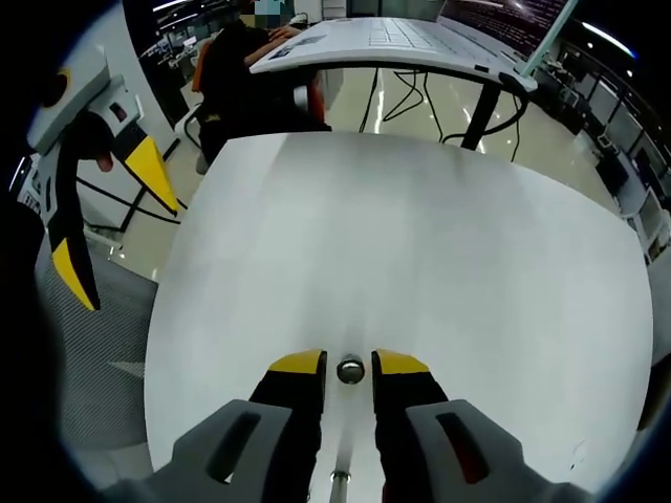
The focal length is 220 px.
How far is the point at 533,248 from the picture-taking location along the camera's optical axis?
19.5 centimetres

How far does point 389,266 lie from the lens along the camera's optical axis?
192mm

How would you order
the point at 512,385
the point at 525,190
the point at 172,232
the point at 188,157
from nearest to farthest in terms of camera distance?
the point at 512,385 < the point at 525,190 < the point at 172,232 < the point at 188,157

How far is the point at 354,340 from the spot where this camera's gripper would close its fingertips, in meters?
0.043

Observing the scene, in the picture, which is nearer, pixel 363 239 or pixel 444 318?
pixel 444 318

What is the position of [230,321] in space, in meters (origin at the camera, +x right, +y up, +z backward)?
(-0.103, -0.059, -0.175)

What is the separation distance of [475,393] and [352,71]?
3159 millimetres

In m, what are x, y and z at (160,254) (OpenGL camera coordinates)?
(-1.283, 0.015, -1.163)

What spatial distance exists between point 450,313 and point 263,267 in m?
0.173

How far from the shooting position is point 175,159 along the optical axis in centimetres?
152.2

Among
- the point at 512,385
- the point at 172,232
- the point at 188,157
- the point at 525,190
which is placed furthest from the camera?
the point at 188,157

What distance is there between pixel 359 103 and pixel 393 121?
426 millimetres

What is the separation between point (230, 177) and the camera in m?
0.248

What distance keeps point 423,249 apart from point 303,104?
0.817 meters

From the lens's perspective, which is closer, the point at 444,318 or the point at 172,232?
the point at 444,318

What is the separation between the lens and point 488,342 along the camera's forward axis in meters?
0.159

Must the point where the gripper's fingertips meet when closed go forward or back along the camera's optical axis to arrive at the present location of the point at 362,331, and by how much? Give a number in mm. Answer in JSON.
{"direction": "forward", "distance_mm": 45}

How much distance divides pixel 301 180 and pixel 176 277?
0.180 meters

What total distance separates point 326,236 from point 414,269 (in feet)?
0.284

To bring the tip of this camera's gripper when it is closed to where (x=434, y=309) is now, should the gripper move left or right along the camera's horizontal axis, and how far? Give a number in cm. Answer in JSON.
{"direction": "right", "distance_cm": 7.3}

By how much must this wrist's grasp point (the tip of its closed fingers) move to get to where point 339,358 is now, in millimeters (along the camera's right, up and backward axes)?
(-8, -19, -37)

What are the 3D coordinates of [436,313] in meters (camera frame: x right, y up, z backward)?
(0.079, -0.049, -0.174)

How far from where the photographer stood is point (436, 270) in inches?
7.46

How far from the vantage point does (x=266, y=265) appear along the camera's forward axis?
7.73 inches

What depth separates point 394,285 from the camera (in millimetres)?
186

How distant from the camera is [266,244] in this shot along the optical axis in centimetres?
20.5

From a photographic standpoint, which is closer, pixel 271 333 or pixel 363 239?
pixel 271 333
